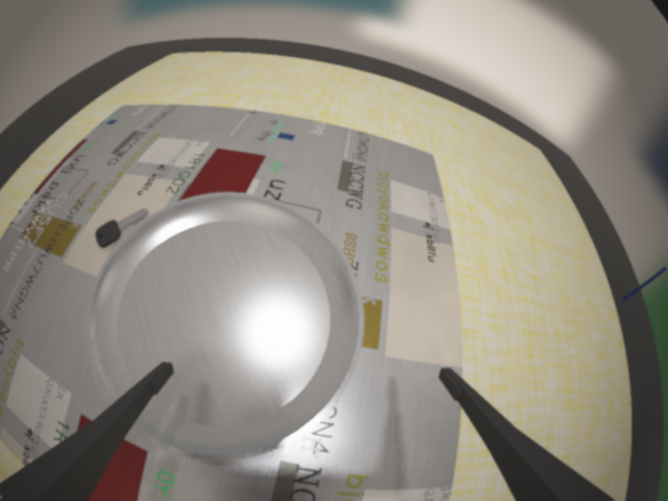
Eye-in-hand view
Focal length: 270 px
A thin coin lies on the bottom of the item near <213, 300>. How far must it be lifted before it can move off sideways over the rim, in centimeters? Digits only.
1.1
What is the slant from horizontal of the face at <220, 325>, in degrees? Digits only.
0
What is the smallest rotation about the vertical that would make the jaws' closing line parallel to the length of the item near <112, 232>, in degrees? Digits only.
40
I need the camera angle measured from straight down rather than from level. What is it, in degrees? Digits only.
37
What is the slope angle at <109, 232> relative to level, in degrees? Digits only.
0
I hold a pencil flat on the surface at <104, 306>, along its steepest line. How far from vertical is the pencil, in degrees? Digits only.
53
